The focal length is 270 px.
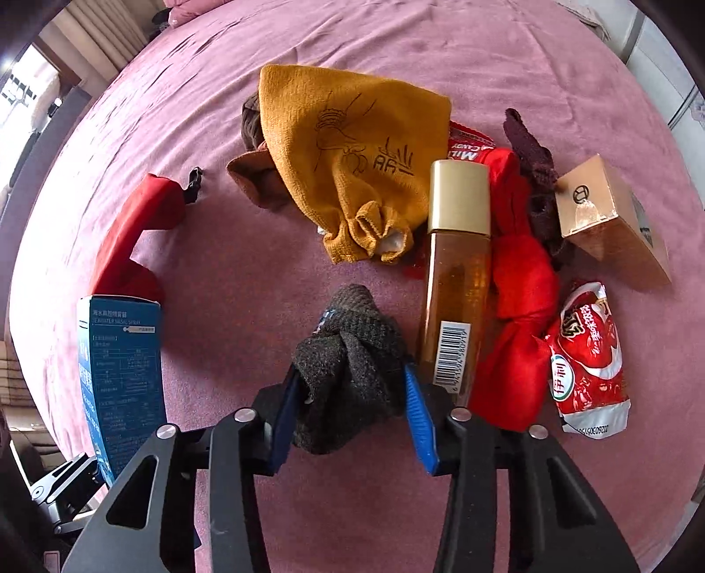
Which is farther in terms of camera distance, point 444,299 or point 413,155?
point 413,155

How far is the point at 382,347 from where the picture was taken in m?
0.11

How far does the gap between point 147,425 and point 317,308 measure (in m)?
0.12

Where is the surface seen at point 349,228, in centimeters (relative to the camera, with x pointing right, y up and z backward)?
(-0.1, 3.3, -12.9)

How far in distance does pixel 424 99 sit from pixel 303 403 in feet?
0.62

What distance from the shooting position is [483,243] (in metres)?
0.11

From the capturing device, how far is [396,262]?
5.49 inches

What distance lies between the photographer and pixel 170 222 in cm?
17.3

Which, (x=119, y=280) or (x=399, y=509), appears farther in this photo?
(x=119, y=280)

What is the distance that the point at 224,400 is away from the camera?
0.15 metres

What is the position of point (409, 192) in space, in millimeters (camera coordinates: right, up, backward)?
(30, 54, -132)

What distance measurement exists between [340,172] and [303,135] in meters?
0.03

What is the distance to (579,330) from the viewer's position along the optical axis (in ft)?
0.34

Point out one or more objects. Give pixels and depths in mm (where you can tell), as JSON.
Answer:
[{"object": "bed cover", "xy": [440, 44]}, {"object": "drawstring pouch", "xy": [347, 162], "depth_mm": 127}, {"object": "snack packet", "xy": [588, 357]}, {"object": "knitted sock", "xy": [347, 375], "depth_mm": 105}, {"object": "bottle", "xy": [458, 282], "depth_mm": 107}]

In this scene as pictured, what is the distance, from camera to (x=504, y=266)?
0.12 meters

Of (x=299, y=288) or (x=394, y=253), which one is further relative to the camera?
(x=299, y=288)

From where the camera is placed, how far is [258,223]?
0.571 feet

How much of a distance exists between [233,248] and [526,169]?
19.5cm
